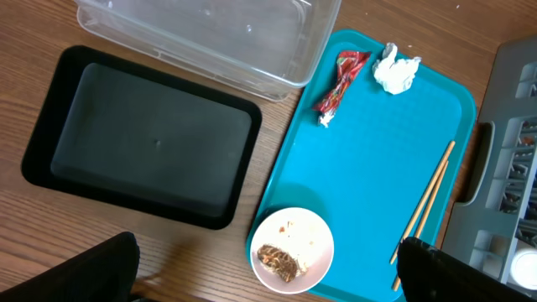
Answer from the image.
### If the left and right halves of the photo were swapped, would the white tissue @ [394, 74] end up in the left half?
yes

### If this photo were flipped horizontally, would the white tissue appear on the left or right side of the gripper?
left

